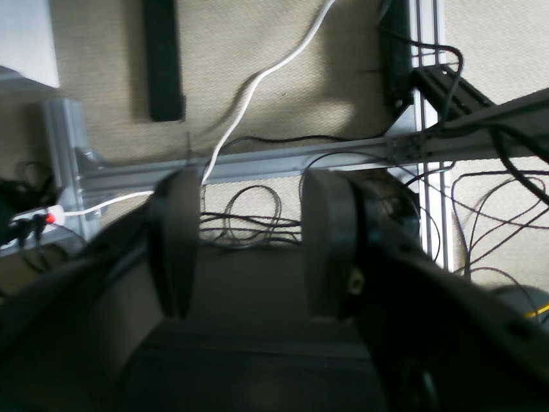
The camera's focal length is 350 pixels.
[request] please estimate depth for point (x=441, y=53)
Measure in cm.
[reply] ~72.2 cm
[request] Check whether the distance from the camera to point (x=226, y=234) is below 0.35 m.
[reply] nope
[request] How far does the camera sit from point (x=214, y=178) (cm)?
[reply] ~81.4 cm
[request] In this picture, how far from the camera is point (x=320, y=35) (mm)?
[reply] ~772 mm
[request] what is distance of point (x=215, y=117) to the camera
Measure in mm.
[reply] ~824 mm
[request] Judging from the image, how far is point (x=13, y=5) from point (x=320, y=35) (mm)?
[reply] ~602 mm
